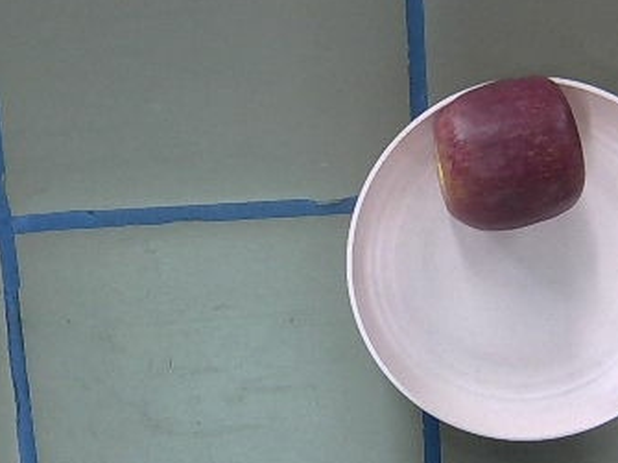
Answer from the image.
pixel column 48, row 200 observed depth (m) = 0.494
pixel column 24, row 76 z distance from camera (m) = 0.493
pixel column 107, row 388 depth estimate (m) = 0.495
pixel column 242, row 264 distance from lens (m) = 0.490
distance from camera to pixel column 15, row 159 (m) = 0.495
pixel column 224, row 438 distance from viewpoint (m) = 0.492
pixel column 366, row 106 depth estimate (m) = 0.482
